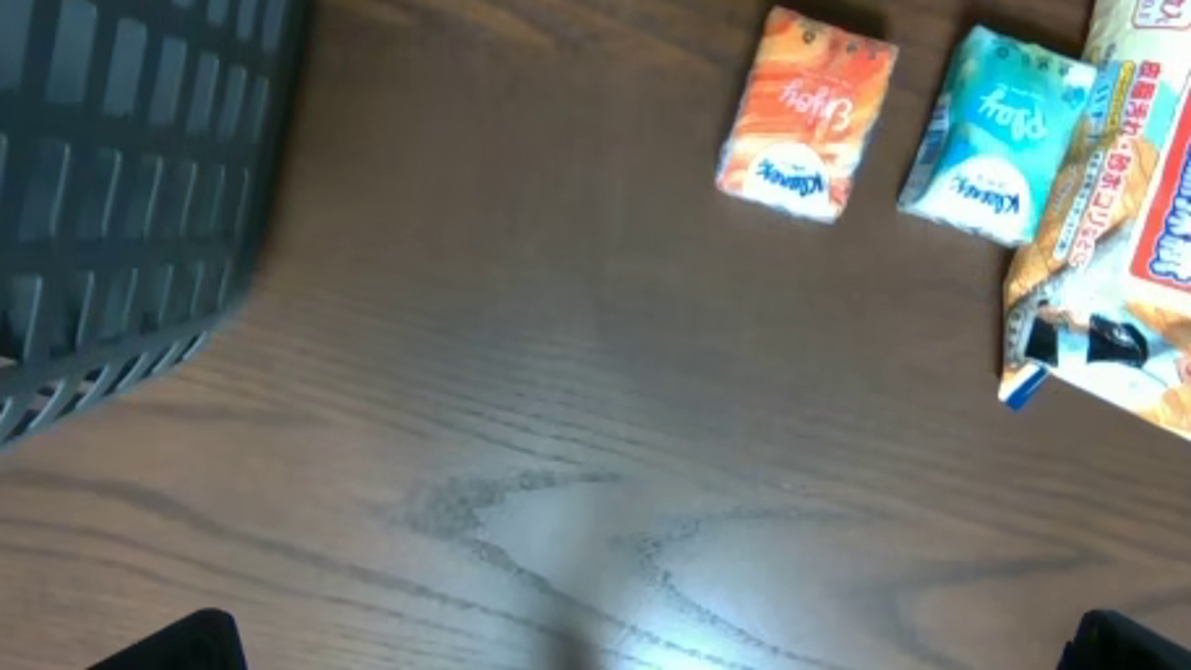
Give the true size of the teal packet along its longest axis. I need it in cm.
7.4
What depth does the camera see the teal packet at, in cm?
32.5
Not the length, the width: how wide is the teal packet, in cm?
5.1
